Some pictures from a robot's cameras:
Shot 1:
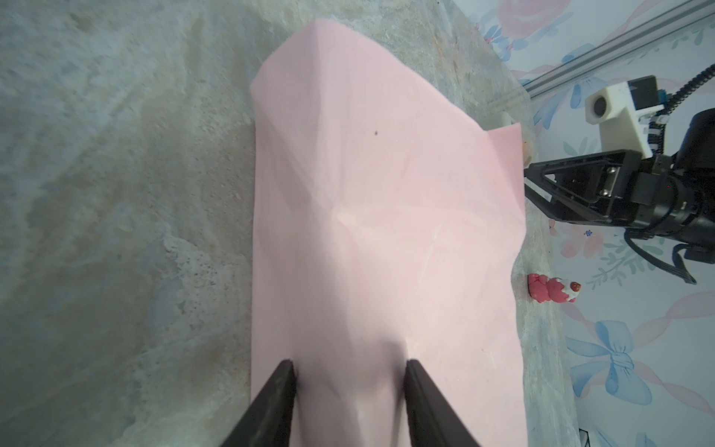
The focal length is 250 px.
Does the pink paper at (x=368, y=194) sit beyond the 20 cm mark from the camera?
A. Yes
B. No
B
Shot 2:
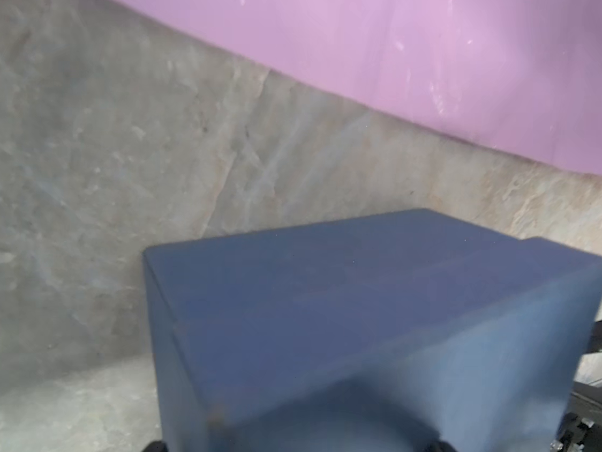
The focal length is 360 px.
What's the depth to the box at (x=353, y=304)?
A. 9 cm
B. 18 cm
A
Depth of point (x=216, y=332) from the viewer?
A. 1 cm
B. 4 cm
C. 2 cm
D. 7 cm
D
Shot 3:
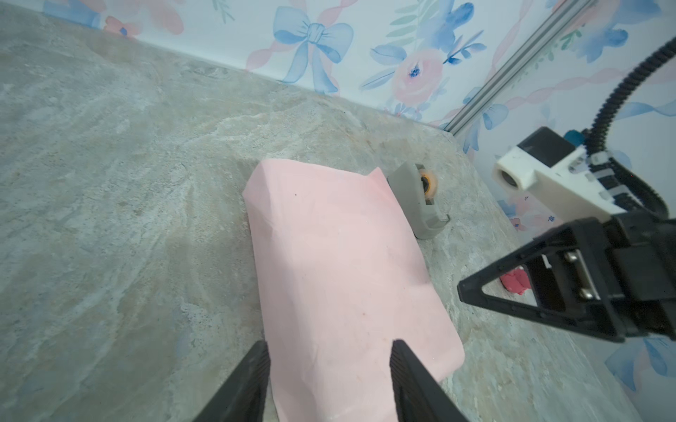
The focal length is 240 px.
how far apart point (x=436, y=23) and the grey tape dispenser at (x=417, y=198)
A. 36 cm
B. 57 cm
A
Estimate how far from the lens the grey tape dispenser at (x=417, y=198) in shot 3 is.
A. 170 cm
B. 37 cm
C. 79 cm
B
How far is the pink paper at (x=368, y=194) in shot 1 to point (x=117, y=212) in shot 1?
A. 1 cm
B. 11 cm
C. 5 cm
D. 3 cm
B
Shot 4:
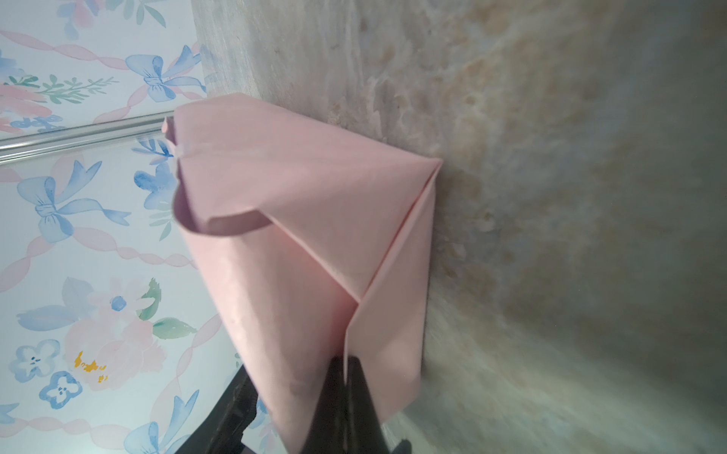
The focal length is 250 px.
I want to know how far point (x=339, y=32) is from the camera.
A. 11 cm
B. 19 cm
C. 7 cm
A
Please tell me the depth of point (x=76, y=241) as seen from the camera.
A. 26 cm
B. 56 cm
B
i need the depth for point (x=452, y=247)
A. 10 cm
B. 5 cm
A
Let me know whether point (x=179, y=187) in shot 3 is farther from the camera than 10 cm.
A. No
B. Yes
B
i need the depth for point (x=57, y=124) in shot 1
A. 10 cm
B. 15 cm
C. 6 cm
A
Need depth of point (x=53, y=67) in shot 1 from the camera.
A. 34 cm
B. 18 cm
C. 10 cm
C
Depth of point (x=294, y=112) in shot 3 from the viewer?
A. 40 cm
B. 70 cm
A
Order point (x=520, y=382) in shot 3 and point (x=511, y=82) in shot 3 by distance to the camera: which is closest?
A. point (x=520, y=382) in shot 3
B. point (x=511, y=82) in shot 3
A
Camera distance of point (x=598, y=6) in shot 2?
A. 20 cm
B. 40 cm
A
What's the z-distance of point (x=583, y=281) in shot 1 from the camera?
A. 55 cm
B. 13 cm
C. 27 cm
A
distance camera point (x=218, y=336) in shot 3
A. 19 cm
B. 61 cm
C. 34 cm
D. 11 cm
A
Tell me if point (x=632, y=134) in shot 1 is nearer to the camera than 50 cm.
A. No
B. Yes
B
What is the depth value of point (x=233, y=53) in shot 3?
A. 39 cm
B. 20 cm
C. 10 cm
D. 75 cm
A
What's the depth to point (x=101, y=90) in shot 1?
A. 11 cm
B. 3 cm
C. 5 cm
A
